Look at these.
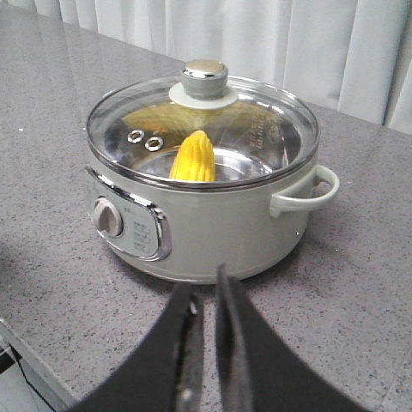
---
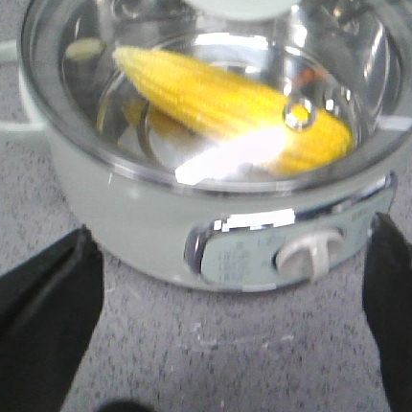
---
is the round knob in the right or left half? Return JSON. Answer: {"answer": "right"}
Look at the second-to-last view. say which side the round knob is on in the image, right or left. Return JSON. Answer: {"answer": "left"}
